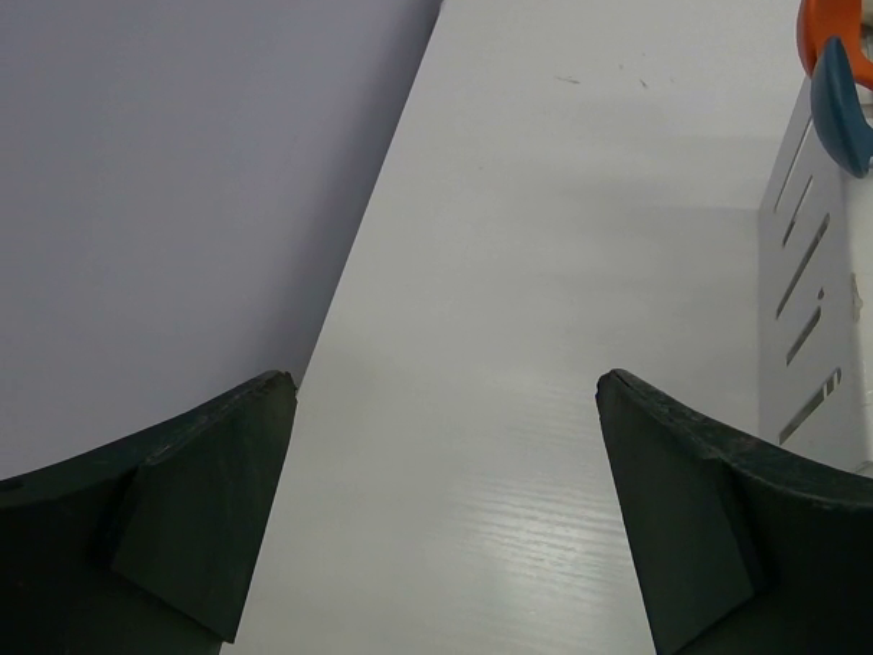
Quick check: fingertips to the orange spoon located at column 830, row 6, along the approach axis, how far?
9.5 centimeters
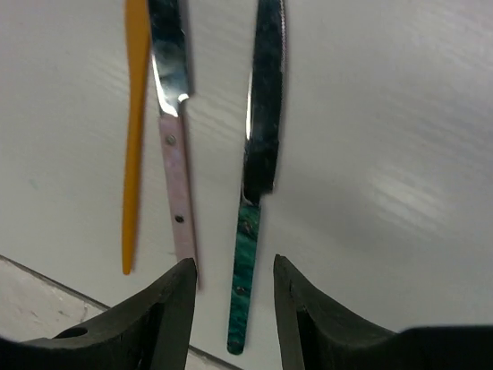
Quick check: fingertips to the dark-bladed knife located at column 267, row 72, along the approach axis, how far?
7.8 centimeters
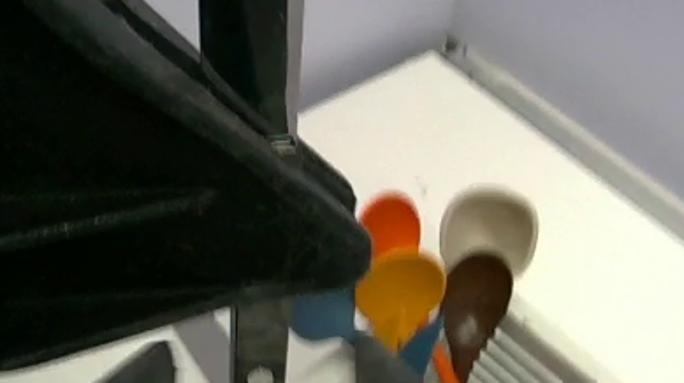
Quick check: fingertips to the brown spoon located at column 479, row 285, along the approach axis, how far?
11.9 centimeters
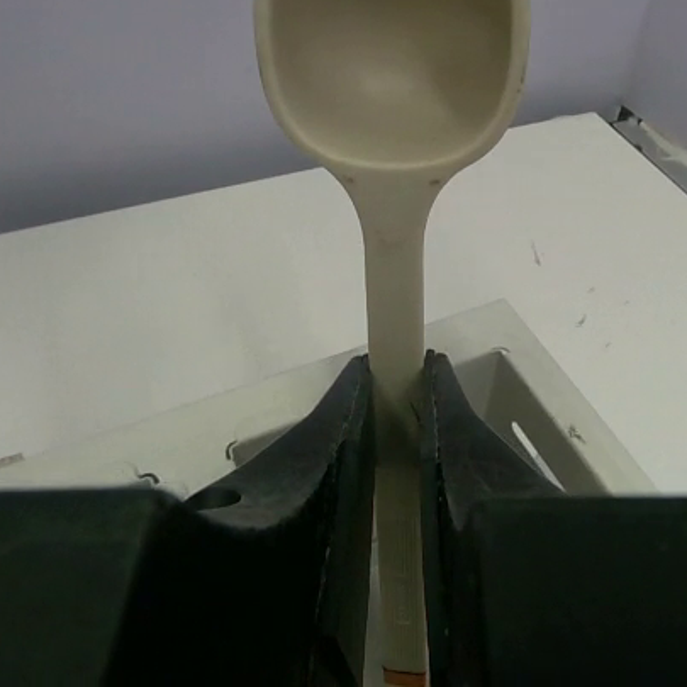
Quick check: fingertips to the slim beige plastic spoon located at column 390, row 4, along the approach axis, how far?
2.8 centimeters
